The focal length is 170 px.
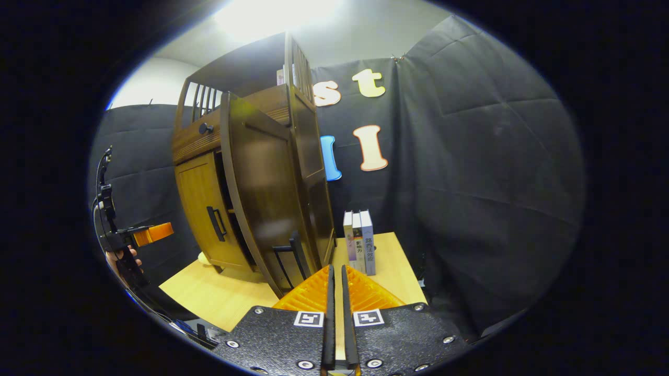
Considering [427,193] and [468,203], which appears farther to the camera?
[427,193]

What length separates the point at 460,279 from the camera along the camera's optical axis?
53.0 cm

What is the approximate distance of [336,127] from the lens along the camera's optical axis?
102.5 centimetres

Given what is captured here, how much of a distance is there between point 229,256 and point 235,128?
0.643 metres

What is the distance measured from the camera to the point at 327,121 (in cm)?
102.2

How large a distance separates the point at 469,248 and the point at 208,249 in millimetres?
1156

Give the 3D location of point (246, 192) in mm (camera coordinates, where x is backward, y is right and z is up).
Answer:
(-150, -88, -1)

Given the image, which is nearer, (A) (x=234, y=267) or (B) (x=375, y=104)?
(A) (x=234, y=267)

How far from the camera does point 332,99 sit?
0.999 meters

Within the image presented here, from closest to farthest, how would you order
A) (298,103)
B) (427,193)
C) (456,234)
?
(298,103) → (456,234) → (427,193)

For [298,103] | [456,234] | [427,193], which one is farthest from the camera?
[427,193]

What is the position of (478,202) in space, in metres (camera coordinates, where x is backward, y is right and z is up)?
(-0.488, 0.572, -0.046)

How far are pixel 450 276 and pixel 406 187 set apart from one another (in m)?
0.693

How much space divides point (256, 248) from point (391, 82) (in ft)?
4.446

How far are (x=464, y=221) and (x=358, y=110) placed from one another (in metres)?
0.981

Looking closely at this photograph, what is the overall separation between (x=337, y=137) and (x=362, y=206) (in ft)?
1.768

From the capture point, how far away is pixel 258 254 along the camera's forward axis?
0.153 m

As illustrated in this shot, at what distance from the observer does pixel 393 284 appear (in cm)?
50.5

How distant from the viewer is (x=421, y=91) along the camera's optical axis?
700mm

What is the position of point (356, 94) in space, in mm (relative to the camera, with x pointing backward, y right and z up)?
(-986, 149, 778)

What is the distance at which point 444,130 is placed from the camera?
0.628 m

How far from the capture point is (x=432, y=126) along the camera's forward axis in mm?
708

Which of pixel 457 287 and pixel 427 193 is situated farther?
pixel 427 193
